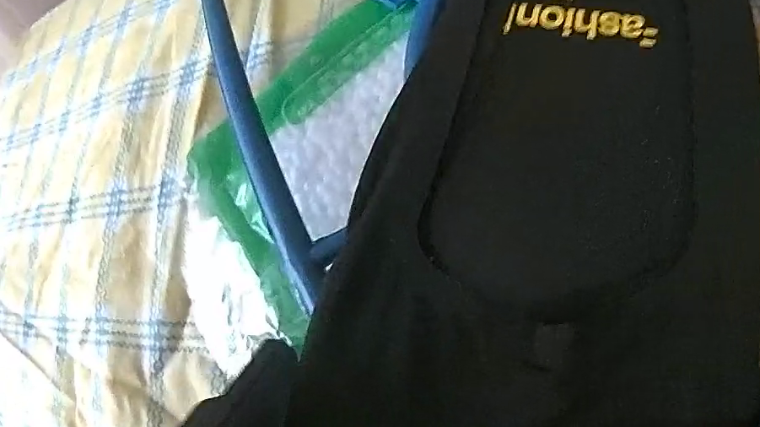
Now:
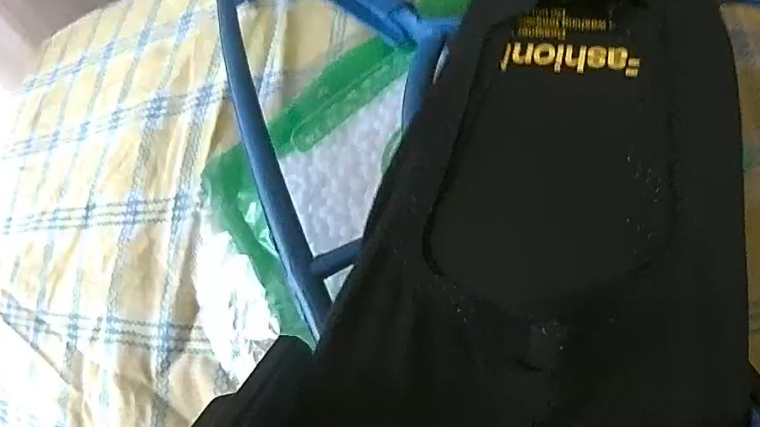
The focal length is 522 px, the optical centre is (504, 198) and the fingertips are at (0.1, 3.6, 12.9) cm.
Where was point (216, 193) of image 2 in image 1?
[203, 176]
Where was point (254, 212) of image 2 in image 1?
[244, 194]
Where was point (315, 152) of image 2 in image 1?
[308, 124]
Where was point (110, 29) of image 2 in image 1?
[88, 13]
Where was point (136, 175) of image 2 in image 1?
[119, 163]
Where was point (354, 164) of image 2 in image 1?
[352, 135]
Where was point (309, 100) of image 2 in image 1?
[301, 70]
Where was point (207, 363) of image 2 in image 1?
[203, 362]
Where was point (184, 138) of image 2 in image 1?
[168, 120]
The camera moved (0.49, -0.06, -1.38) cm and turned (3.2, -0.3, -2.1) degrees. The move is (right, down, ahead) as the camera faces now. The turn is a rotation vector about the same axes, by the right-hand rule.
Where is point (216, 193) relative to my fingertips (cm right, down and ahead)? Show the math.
Match in image 1: (203, 176)
Lens distortion: too large to triangulate
Depth ≈ 15.6 cm
Right of the camera ≈ -9.7 cm
Down from the camera ≈ -0.2 cm
From the fingertips = (right, down, depth) - fingertips = (-9.7, -0.2, 15.6) - (0.1, 3.6, 12.9) = (-9.8, -3.8, 2.7) cm
Between the fingers? no
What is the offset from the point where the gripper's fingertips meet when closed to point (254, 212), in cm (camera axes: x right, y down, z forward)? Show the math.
Match in image 1: (244, 194)
Lens distortion: too large to triangulate
Depth ≈ 15.0 cm
Right of the camera ≈ -7.8 cm
Down from the camera ≈ 0.4 cm
From the fingertips = (right, down, depth) - fingertips = (-7.8, 0.4, 15.0) - (0.1, 3.6, 12.9) = (-7.9, -3.2, 2.1) cm
Between the fingers? no
